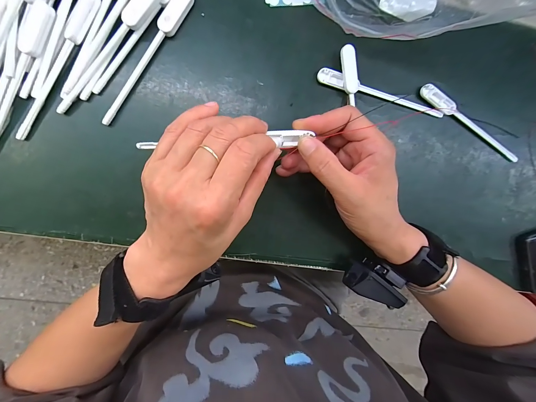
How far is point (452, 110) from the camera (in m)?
0.272
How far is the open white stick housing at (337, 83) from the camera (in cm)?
25.7
